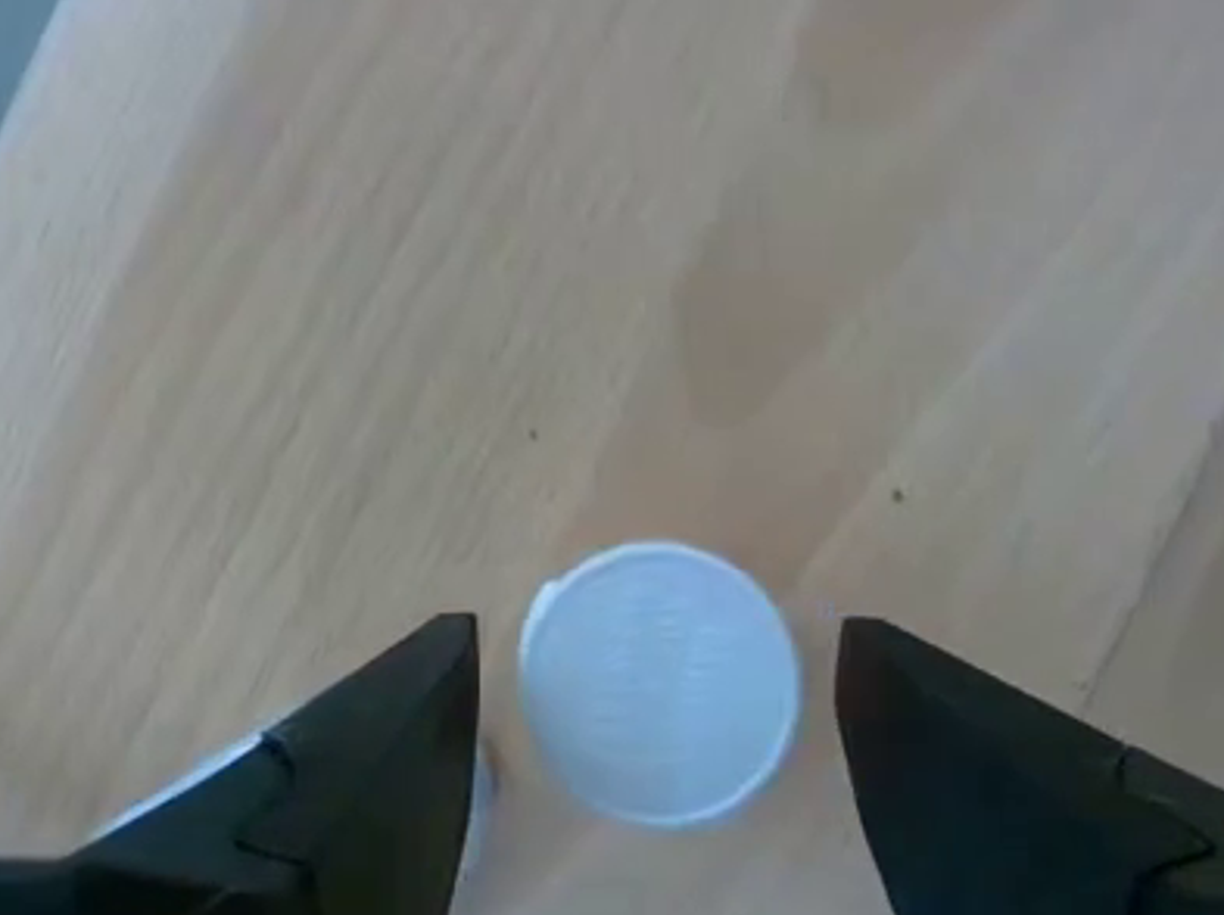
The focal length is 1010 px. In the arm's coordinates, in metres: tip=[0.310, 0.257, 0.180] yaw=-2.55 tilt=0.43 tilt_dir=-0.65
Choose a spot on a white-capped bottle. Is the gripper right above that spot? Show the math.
White-capped bottle: pixel (655, 686)
Spot straight below the gripper: (679, 667)
Error right in the image ≈ -0.001 m
Error up in the image ≈ 0.001 m
Image right, in the arm's axes = (cos(yaw), sin(yaw)) = (cos(-2.55), sin(-2.55)) = (-0.830, -0.558)
Image up, in the arm's axes = (-sin(yaw), cos(yaw)) = (0.558, -0.830)
Move = error right × image right + error up × image up = -0.001 × (-0.830, -0.558) + 0.001 × (0.558, -0.830) = (0.001, 0.000) m
Goal = tip + move = (0.310, 0.257) + (0.001, 0.000) = (0.311, 0.257) m
Distance to move = √(0.001² + 0.000²) = 0.001 m
Lined up (within 0.02 m)? 0.001 < 0.02, so yes
